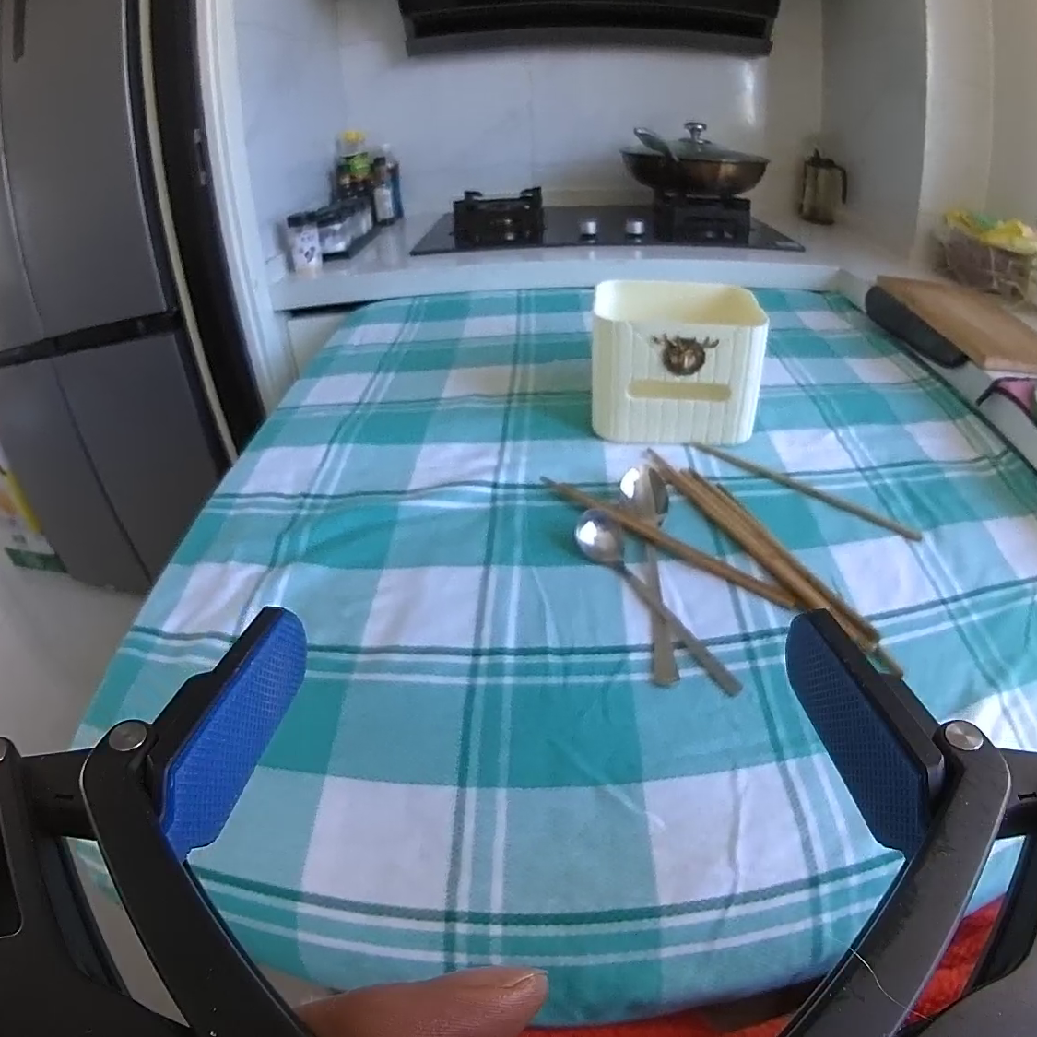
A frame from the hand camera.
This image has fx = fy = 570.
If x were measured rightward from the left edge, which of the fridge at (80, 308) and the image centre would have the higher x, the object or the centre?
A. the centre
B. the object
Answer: A
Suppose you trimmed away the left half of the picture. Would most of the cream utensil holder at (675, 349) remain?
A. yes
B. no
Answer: A
